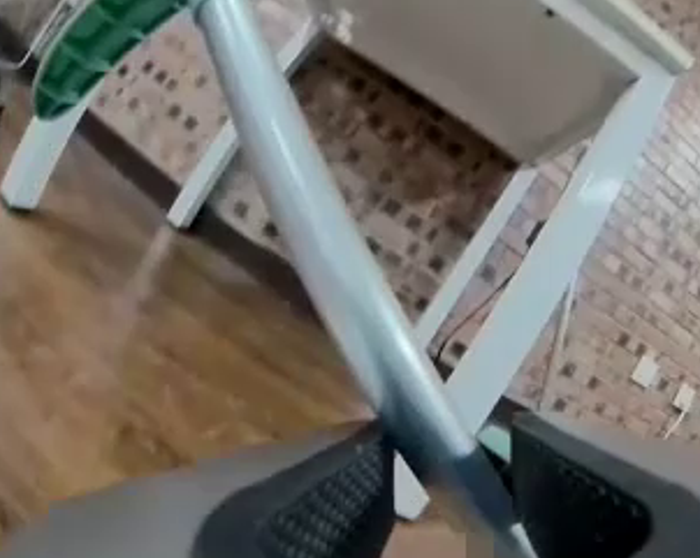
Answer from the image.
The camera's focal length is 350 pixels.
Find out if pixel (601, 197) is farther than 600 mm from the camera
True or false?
false

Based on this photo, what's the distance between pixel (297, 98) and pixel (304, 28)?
A straight line from pixel (297, 98) to pixel (304, 28) would be 192 mm long.

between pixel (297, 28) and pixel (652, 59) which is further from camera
Checking pixel (297, 28) against pixel (652, 59), the farther from the camera turns out to be pixel (297, 28).

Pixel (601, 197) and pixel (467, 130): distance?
The Euclidean distance from pixel (601, 197) to pixel (467, 130) measures 623 mm.

